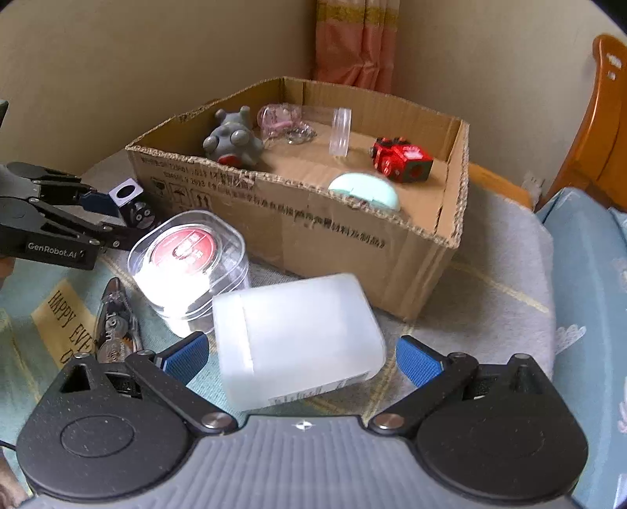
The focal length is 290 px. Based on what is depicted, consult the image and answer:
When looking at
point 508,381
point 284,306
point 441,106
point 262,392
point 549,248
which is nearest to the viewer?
point 508,381

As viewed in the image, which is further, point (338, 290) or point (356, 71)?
point (356, 71)

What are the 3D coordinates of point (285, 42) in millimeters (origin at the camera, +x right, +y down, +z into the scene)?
(-49, -619, 618)

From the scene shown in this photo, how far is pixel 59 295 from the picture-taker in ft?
0.638

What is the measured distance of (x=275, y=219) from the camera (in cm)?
17.5

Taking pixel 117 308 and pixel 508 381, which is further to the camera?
pixel 117 308

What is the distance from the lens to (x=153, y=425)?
0.167 ft

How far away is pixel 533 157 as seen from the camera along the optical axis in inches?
31.41

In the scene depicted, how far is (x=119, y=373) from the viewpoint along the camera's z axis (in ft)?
0.244

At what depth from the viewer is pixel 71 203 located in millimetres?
201

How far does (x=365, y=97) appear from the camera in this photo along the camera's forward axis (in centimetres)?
31.3

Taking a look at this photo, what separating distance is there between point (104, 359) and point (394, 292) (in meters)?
0.191

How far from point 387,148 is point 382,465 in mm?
284

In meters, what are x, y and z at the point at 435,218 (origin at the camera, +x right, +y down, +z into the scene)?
(0.118, -0.045, 0.238)

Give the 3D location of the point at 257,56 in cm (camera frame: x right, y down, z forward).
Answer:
(-11.2, -52.2, 57.3)

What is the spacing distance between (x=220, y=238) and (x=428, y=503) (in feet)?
0.590

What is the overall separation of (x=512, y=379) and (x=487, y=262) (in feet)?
0.672

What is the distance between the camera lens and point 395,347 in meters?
0.182

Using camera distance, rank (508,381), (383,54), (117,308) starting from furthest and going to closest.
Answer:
(383,54)
(117,308)
(508,381)

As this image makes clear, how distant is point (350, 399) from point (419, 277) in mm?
82

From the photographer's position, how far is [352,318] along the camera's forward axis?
0.150 meters

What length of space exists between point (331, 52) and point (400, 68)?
0.353m

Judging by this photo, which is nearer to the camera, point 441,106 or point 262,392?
point 262,392
